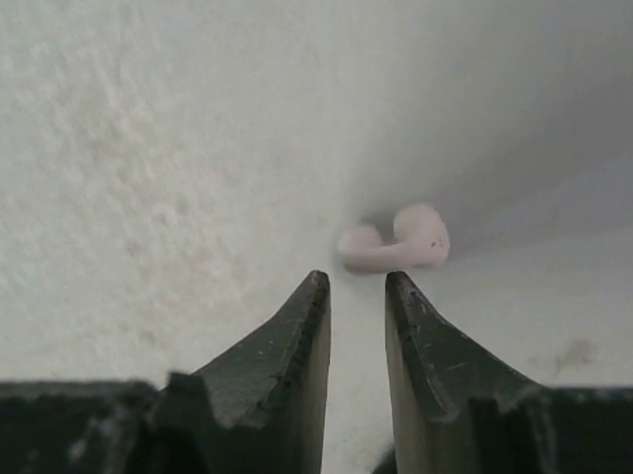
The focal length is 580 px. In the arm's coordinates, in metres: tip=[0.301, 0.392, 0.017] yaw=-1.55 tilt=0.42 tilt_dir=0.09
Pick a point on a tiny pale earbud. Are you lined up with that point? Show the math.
Tiny pale earbud: at (371, 256)
Going straight down, the gripper lands at: (355, 267)
Error right in the picture: about 0.004 m
Error up in the picture: about 0.004 m
Picture right, in the arm's axes = (cos(yaw), sin(yaw)) = (cos(-1.55), sin(-1.55)) = (0.021, -1.000)
Picture up, in the arm's axes = (-sin(yaw), cos(yaw)) = (1.000, 0.021)
Move = error right * picture right + error up * picture up = 0.004 * (0.021, -1.000) + 0.004 * (1.000, 0.021) = (0.004, -0.004) m
Goal = tip + move = (0.301, 0.392) + (0.004, -0.004) = (0.305, 0.388) m
Distance to move = sqrt(0.004^2 + (-0.004)^2) = 0.006 m
Lined up (within 0.02 m)? 0.006 < 0.02, so yes
